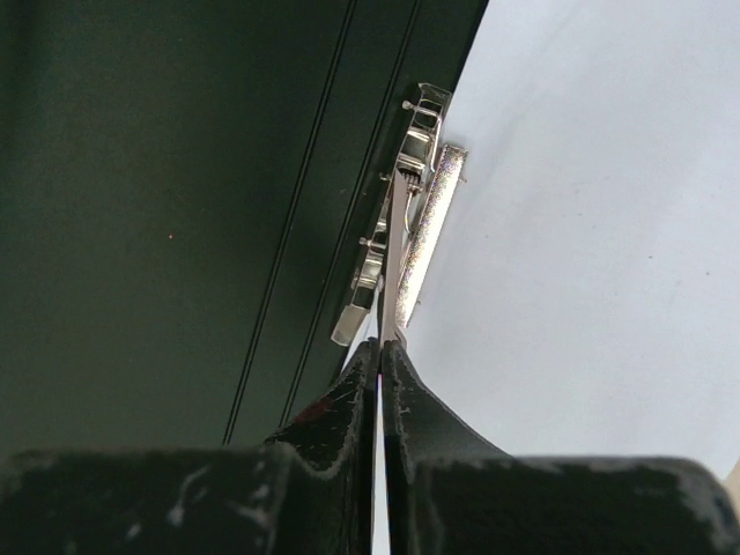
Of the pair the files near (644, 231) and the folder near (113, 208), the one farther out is the files.
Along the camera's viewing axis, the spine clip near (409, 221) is 7 in out.
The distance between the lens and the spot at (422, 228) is 7 in.
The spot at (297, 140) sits 7 in from the camera.
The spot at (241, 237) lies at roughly 7 in from the camera.
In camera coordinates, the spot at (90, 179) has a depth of 6 in.
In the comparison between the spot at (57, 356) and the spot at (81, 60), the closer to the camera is the spot at (81, 60).
